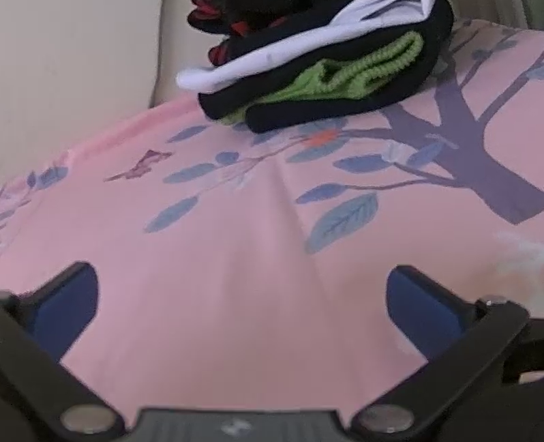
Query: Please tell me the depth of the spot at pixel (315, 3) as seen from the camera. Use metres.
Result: Somewhere near 0.352 m.
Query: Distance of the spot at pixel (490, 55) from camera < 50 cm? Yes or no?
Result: Yes.
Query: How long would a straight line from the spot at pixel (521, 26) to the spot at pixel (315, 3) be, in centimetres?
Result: Looks like 28.9 cm.
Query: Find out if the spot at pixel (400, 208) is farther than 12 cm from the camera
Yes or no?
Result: Yes.
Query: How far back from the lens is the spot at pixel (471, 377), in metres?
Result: Estimated at 0.071 m.
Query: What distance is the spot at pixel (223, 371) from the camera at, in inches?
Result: Roughly 7.4 in.
